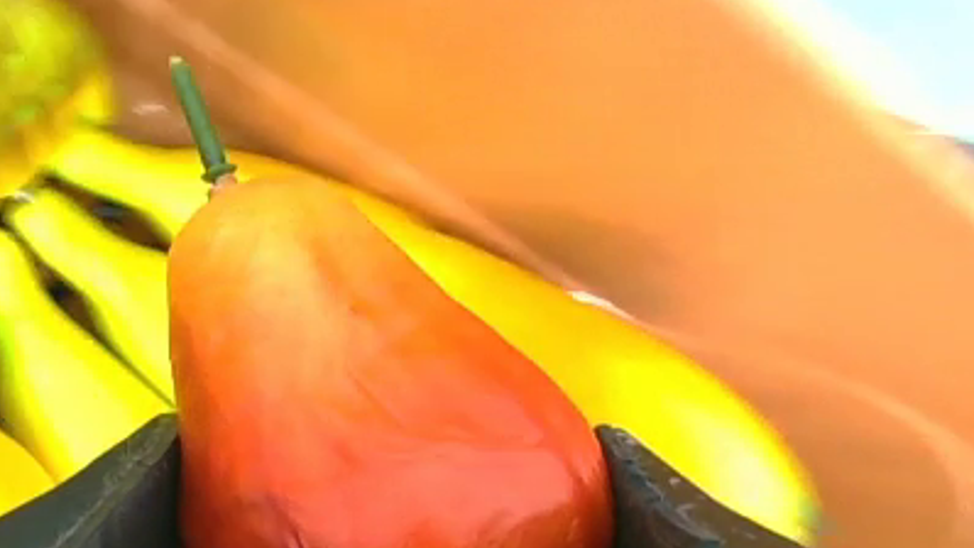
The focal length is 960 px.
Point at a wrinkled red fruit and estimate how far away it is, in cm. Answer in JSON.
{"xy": [397, 497], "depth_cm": 11.0}
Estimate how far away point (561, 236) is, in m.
0.214
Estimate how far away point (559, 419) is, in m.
0.120
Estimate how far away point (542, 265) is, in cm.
22.9
